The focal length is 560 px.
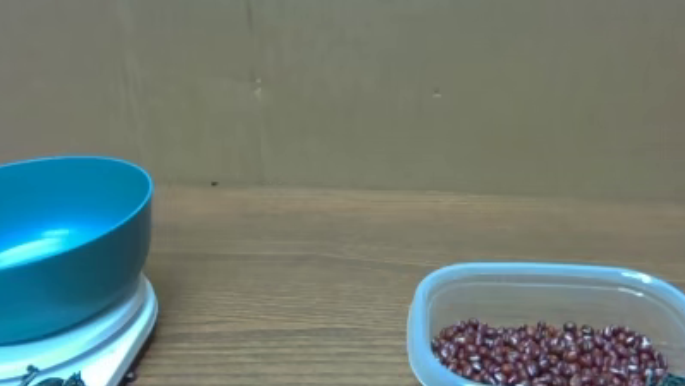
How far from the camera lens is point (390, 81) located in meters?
0.582

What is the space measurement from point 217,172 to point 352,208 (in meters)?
0.172

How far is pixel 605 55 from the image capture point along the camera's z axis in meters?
0.539

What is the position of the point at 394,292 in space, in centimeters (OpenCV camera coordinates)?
(4.2, 8.0, 44.7)

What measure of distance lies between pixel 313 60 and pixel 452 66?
14.3cm

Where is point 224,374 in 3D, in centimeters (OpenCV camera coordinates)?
(-7.7, 11.9, 36.6)

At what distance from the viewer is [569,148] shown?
0.581 meters

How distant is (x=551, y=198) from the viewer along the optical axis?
601 millimetres

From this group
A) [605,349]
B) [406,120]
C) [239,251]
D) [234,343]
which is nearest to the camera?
[605,349]

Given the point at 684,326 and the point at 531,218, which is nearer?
the point at 684,326

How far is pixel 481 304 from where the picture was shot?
13.44 inches

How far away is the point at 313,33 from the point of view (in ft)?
1.882

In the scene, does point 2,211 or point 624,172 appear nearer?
point 2,211

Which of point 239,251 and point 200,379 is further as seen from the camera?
point 239,251

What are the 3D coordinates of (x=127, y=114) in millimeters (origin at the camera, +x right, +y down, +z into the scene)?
(-241, -89, 640)

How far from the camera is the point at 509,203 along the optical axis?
59.0cm

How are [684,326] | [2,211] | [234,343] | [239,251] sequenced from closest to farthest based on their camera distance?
[684,326] < [234,343] < [2,211] < [239,251]

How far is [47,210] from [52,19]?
0.273 m

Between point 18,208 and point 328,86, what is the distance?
0.309 metres

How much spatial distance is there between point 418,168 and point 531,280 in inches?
11.48

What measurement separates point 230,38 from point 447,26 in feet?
0.730

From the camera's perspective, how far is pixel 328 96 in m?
0.598

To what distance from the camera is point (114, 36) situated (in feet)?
1.988
